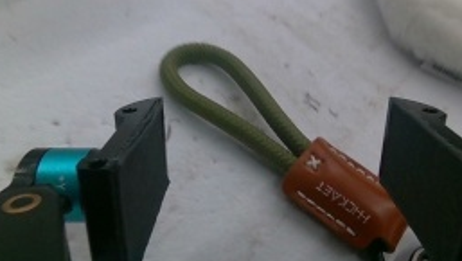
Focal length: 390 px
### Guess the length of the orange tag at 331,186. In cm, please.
3.9 cm.

